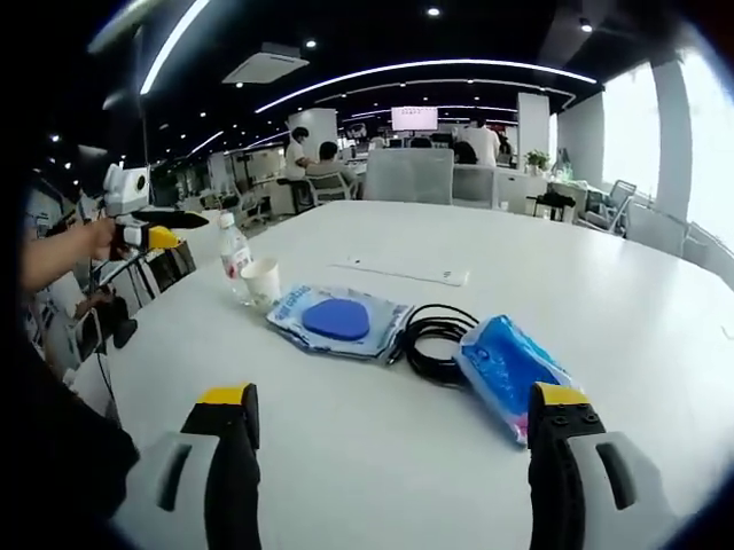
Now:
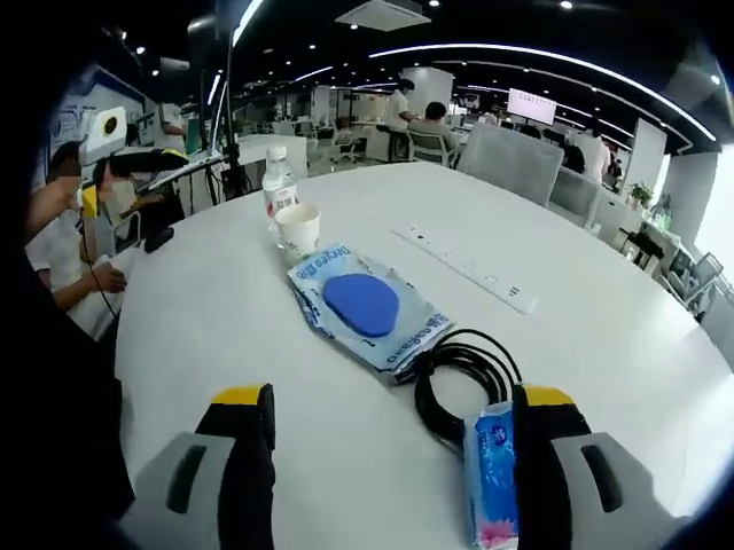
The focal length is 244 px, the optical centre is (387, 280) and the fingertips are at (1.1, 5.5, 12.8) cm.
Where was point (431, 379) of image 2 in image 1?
[416, 347]
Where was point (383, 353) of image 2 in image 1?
[372, 344]
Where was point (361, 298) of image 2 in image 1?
[336, 315]
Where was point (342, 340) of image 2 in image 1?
[336, 349]
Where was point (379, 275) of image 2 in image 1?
[341, 296]
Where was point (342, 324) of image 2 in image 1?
[329, 339]
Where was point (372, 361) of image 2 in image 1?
[366, 352]
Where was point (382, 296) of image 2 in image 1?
[351, 308]
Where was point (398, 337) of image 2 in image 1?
[377, 330]
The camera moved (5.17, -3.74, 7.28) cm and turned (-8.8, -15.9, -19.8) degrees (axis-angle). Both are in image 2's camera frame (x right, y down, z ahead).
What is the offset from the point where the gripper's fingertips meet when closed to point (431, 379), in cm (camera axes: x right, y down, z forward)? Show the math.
Same point in image 1: (416, 347)
Lens distortion: too large to triangulate
Depth ≈ 24.1 cm
Right of the camera ≈ 4.7 cm
Down from the camera ≈ 10.6 cm
Offset = (right, down, depth) - fingertips = (4.7, 10.6, 24.1) - (1.1, 5.5, 12.8) = (3.6, 5.1, 11.3) cm
Between the fingers? no
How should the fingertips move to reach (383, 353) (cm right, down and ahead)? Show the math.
Same point in image 1: (372, 344)
Lens distortion: small
Corrected for the turn = (372, 344) rotated by (8.8, 15.9, 19.8) degrees = (424, 309)
Parallax in y = 309 - 353 = -44 px
Pixels from centre = 309 - 280 = 29 px
Depth = (focal length · move down - pixels from centre · move ahead) / parallax = (244 · (-3.74) - 29 · 7.28) / (-44) = (-912.56 - 211.12) / (-44) = -1123.68 / (-44) = 25.5 cm
Right of the camera ≈ -0.5 cm
Down from the camera ≈ 7.9 cm
Offset = (right, down, depth) - fingertips = (-0.5, 7.9, 25.5) - (1.1, 5.5, 12.8) = (-1.6, 2.4, 12.7) cm
Between the fingers? no
